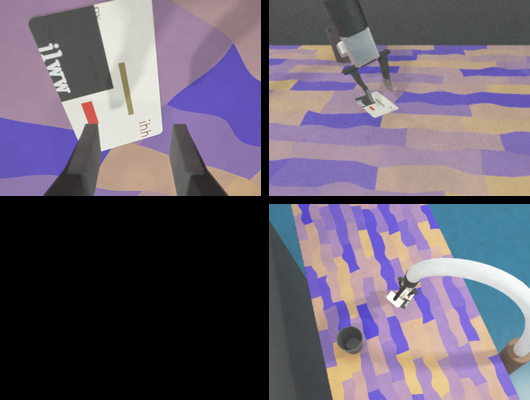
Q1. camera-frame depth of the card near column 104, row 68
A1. About 10.0 cm.

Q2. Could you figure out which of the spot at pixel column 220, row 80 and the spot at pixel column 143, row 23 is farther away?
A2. The spot at pixel column 220, row 80 sits farther back.

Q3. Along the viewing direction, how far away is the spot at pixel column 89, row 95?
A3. Roughly 10.6 cm.

